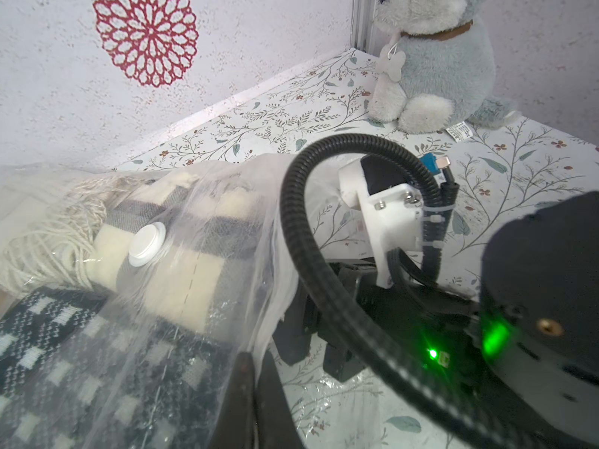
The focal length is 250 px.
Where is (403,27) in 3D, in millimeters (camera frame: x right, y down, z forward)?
(124, -227, 329)

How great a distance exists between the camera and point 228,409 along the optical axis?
67 millimetres

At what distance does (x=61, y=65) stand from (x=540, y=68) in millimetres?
727

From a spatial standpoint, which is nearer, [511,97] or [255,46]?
[511,97]

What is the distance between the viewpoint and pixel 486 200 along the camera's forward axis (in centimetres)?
33.6

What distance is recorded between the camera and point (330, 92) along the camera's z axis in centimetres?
50.5

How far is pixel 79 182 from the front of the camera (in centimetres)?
32.8

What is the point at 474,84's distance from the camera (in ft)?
1.166

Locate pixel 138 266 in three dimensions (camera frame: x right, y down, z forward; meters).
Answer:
(-0.168, 0.041, 0.238)

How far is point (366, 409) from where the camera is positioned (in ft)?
0.741

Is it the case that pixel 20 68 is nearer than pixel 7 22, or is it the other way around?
pixel 7 22

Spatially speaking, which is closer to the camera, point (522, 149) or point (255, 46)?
point (522, 149)

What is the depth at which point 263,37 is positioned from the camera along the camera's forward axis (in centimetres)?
51.4

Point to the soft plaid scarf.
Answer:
(186,272)

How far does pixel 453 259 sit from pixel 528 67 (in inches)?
13.16

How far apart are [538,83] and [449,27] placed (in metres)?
0.210

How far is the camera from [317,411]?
22.6cm

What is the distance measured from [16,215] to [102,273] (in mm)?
187
